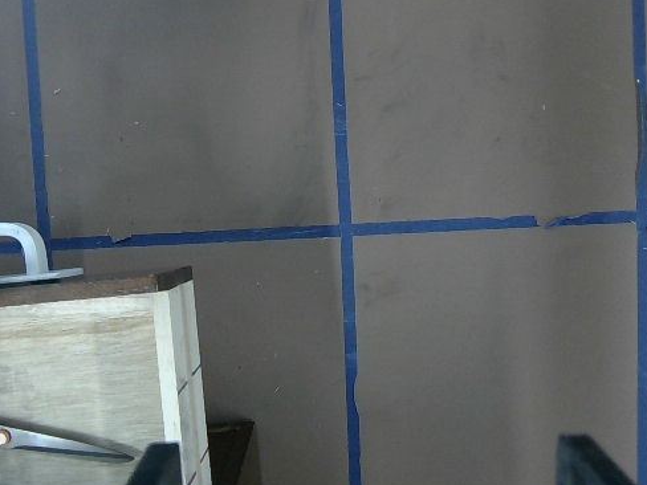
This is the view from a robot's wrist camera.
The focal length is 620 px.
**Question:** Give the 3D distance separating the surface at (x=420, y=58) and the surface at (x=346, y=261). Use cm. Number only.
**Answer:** 17.2

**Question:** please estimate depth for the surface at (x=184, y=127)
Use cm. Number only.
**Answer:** 49.0

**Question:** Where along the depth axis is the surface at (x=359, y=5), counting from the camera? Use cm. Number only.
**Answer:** 48.1

